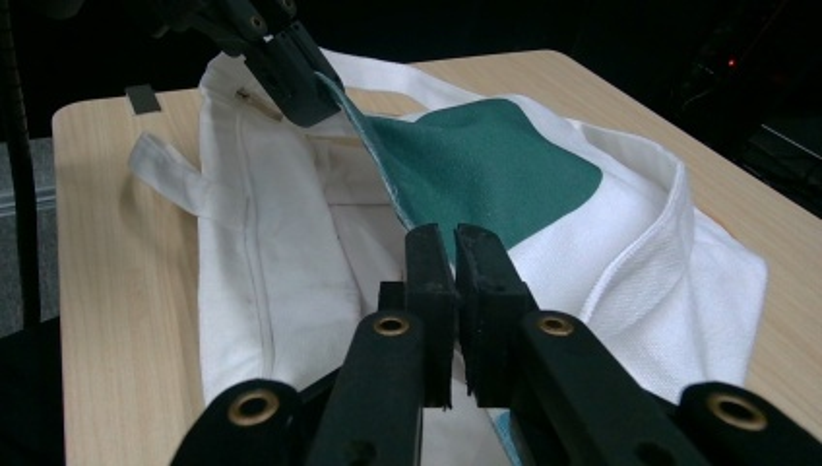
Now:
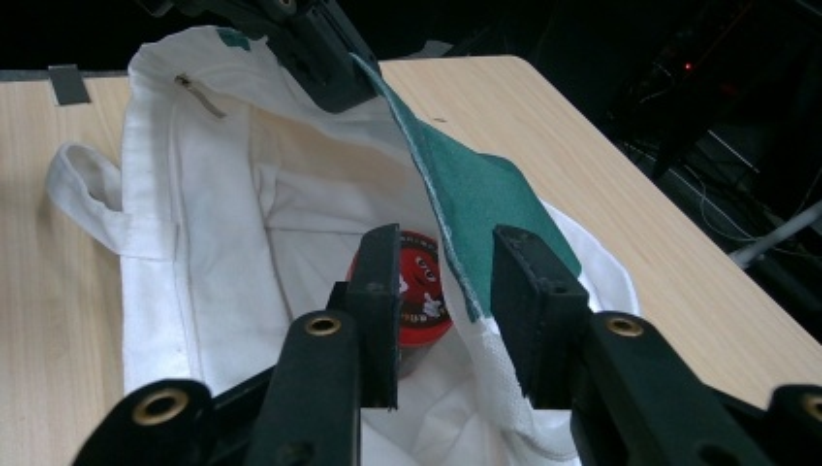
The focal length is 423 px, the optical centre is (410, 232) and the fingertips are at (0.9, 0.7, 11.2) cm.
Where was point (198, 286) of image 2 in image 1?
[266, 247]
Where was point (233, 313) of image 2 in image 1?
[299, 271]
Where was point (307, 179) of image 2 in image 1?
[359, 151]
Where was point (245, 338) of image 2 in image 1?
[310, 292]
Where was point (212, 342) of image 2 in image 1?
[279, 296]
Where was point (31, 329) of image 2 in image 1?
[117, 294]
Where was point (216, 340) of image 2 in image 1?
[282, 294]
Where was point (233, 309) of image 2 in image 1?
[299, 267]
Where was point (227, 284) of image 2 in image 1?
[293, 246]
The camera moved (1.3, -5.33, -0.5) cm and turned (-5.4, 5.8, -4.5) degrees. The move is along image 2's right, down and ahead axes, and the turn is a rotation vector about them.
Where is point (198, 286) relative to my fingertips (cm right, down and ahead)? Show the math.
Match in image 1: (266, 247)
Lens distortion: small
Without the rotation = (266, 247) rotated by (5.4, -5.8, 4.5) degrees = (217, 193)
Disparity in y = 193 − 286 = -93 px
Pixels from centre = 193 − 232 = -39 px
Depth = (focal length × move down − pixels from centre × move ahead) / disparity = (423 × (-5.33) − (-39) × (-0.5)) / (-93) = (-2254.59 − 19.5) / (-93) = -2274.09 / (-93) = 24.5 cm
Right of the camera = (x − centre x) × depth / focal length = (198 − 410) × 24.5 / 423 = -12.3 cm
Down from the camera = (y − centre y) × depth / focal length = (286 − 232) × 24.5 / 423 = 3.1 cm
From the fingertips = (right, down, depth) − fingertips = (-12.3, 3.1, 24.5) − (0.9, 0.7, 11.2) = (-13.2, 2.4, 13.3) cm
Would the fingertips close on that exact spot? no
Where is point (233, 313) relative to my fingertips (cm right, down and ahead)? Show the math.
Match in image 1: (299, 271)
Lens distortion: small
Without the rotation = (299, 271) rotated by (5.4, -5.8, 4.5) degrees = (251, 221)
Disparity in y = 221 − 313 = -92 px
Pixels from centre = 221 − 232 = -11 px
Depth = (focal length × move down − pixels from centre × move ahead) / disparity = (423 × (-5.33) − (-11) × (-0.5)) / (-92) = (-2254.59 − 5.5) / (-92) = -2260.09 / (-92) = 24.6 cm
Right of the camera = (x − centre x) × depth / focal length = (233 − 410) × 24.6 / 423 = -10.3 cm
Down from the camera = (y − centre y) × depth / focal length = (313 − 232) × 24.6 / 423 = 4.7 cm
From the fingertips = (right, down, depth) − fingertips = (-10.3, 4.7, 24.6) − (0.9, 0.7, 11.2) = (-11.2, 4.0, 13.4) cm
Would the fingertips close on that exact spot? no
